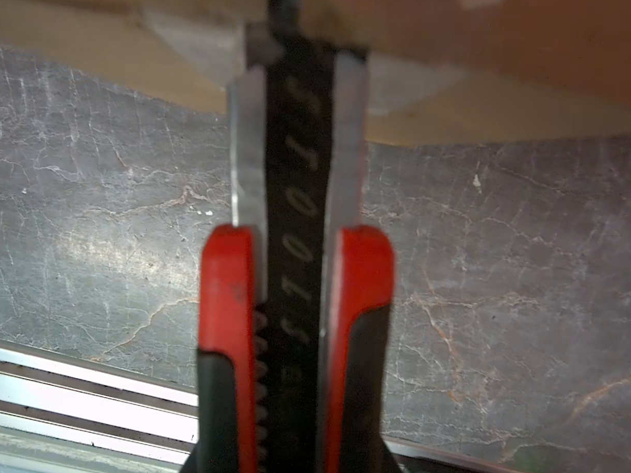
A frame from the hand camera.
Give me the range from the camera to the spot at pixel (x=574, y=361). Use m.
around 0.277 metres

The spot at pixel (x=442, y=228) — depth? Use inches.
around 9.4 inches

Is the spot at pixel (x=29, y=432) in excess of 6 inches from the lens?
yes

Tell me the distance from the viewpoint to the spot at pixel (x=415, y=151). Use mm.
around 224 millimetres

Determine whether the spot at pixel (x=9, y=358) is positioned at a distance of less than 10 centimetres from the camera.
no

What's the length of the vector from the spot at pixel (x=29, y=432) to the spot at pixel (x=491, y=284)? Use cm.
around 34.2 centimetres

